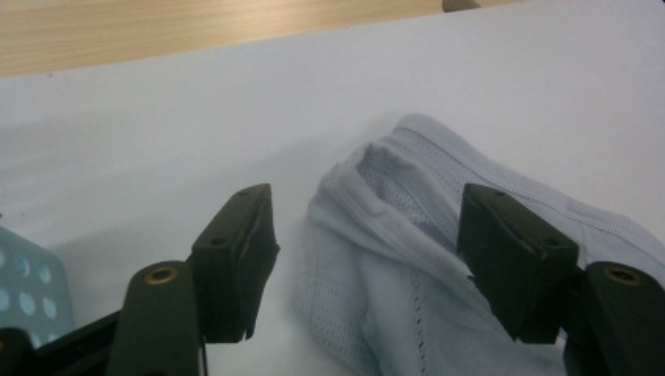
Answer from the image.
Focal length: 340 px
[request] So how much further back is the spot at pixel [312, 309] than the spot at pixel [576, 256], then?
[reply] ~10.6 centimetres
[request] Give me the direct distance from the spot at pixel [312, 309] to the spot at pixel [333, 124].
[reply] ~12.0 centimetres
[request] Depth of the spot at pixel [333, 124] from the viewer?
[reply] ~23.0 centimetres
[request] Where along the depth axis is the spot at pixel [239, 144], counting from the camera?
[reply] ~21.0 centimetres
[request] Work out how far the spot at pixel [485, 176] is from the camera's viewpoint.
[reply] ~20.0 centimetres
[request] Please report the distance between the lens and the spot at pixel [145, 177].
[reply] ~19.0 centimetres
